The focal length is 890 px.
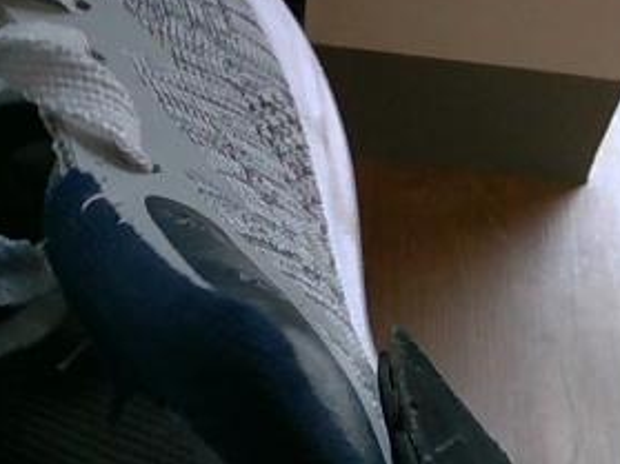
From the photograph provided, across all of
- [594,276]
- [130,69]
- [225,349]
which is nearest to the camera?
[225,349]

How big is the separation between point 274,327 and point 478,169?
2.316 feet

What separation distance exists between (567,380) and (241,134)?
57.9cm

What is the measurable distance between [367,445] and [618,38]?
0.60 meters

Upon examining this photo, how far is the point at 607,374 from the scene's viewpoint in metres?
0.65

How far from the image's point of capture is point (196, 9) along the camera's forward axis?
128mm

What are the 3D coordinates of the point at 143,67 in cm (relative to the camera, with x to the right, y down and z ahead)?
(-2.2, -2.2, 11.5)

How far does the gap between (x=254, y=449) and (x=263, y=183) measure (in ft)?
0.16

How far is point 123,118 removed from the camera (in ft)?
0.33

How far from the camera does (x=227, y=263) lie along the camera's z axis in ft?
0.28

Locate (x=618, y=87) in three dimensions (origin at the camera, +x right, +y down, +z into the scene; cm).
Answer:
(23.5, -11.0, 66.9)

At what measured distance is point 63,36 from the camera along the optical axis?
0.346 feet

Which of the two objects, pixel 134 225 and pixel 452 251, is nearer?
pixel 134 225

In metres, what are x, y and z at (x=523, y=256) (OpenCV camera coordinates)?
(0.170, 0.019, 0.716)

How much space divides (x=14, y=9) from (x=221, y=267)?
0.06 m

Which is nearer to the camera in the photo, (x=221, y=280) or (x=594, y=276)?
(x=221, y=280)

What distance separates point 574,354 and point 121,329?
62.8cm

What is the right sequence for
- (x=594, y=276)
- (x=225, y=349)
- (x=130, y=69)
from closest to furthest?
(x=225, y=349) → (x=130, y=69) → (x=594, y=276)

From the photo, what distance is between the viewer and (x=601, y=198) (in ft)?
2.51

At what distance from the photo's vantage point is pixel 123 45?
117 millimetres

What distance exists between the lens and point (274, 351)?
0.229ft

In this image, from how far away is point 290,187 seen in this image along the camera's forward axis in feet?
0.37

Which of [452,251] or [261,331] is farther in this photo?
[452,251]
